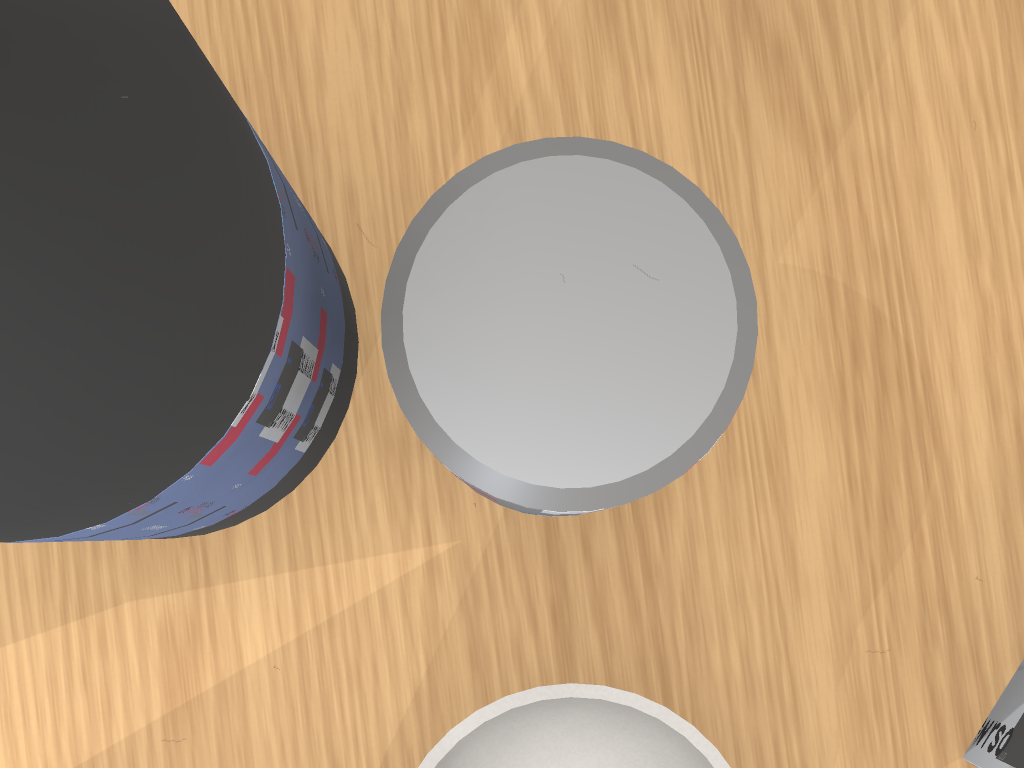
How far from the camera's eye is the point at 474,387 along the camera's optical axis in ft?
1.195

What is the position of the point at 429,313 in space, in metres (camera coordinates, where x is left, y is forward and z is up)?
(0.014, 0.365, 0.012)

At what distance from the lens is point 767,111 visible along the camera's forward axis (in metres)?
0.491

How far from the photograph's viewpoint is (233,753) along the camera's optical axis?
0.481 metres

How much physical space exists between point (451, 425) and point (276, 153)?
0.147m

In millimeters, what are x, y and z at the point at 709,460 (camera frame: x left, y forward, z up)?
(-45, 485, -18)

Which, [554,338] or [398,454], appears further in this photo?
[398,454]

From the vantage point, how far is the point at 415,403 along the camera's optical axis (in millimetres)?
365

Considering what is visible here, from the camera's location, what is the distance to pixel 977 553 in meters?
0.484

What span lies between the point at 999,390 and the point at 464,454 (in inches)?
6.77

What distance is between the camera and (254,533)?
0.484 metres

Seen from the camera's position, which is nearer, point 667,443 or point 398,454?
point 667,443

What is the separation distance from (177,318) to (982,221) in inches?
11.06

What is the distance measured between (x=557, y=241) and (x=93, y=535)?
0.093 m

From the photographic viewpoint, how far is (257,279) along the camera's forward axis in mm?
300

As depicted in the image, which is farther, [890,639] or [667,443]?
[890,639]

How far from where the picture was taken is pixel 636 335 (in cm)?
36.5

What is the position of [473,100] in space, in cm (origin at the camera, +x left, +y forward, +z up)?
(0.9, 49.1, 6.6)

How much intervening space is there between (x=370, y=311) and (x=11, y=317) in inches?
10.17

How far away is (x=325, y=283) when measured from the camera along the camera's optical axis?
0.406 metres

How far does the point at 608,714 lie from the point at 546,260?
139 millimetres
